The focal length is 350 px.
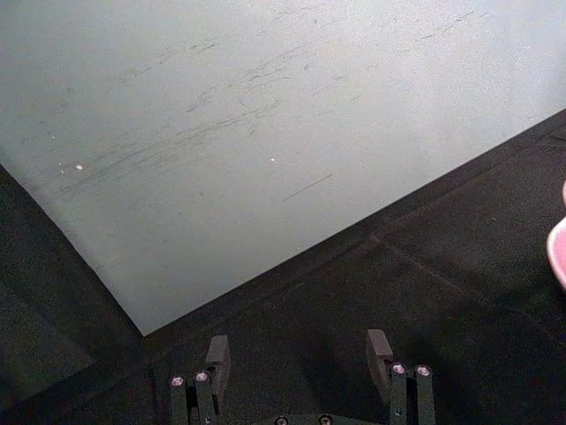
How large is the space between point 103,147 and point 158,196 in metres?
0.127

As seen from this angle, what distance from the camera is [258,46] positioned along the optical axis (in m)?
0.639

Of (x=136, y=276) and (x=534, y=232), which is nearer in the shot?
(x=534, y=232)

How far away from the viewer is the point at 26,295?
54.9 cm

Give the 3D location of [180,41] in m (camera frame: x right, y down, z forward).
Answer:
(-0.178, -0.285, 0.595)

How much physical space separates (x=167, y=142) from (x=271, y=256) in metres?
0.327

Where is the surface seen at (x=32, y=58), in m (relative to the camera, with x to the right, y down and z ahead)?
(-0.391, -0.230, 0.535)

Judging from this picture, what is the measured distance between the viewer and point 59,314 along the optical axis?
0.581m

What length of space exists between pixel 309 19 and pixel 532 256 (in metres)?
0.553

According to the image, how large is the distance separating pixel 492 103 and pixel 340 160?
438mm

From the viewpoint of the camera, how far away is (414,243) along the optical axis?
0.383m

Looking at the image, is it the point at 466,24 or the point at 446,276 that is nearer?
the point at 446,276

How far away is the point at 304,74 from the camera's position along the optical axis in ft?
2.243

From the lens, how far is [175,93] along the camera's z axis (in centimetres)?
61.7

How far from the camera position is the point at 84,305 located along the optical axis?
60.8 centimetres

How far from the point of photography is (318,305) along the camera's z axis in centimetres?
35.4

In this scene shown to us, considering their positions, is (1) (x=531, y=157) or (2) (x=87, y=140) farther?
(2) (x=87, y=140)

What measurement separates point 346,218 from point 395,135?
22.0cm

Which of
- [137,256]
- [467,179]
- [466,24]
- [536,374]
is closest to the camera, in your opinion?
[536,374]

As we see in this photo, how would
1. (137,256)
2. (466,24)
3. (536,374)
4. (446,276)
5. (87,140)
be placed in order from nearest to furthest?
(536,374)
(446,276)
(87,140)
(137,256)
(466,24)

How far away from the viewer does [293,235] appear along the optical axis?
2.580 feet

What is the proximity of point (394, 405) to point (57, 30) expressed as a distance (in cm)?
66.3

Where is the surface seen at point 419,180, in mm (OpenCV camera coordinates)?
(335, -67, 861)
